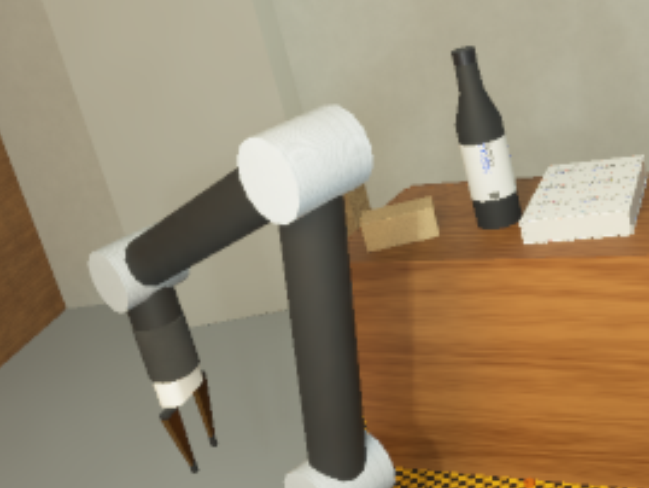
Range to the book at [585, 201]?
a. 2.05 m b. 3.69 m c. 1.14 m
c.
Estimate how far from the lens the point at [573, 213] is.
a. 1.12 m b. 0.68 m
a.
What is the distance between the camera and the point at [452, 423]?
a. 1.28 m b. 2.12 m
a.
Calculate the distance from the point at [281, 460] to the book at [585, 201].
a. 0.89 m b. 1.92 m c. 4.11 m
b.
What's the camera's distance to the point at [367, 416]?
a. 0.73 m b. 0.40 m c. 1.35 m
c.
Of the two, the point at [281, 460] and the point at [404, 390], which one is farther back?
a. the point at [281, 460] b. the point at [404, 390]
a.
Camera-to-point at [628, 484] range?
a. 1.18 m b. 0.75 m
a.
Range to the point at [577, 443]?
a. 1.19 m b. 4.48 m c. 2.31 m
a.
